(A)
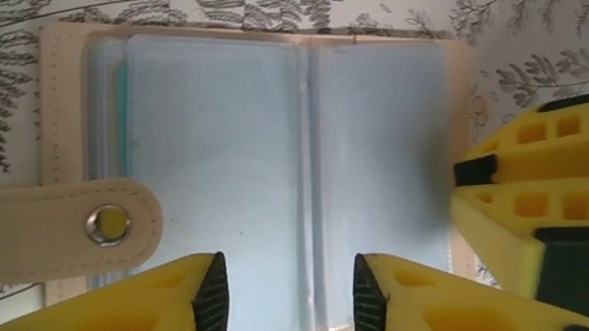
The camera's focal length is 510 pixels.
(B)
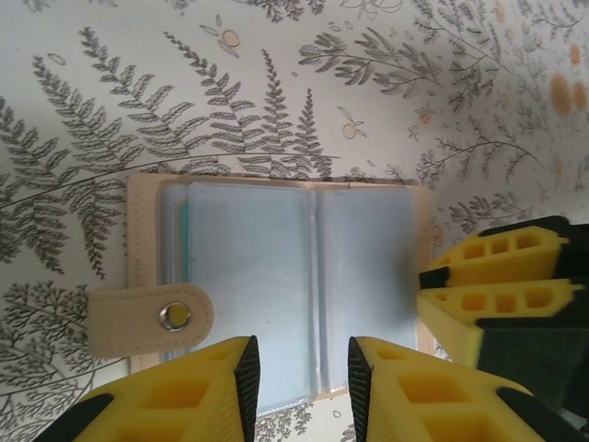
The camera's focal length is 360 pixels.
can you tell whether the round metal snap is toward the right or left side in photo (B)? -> left
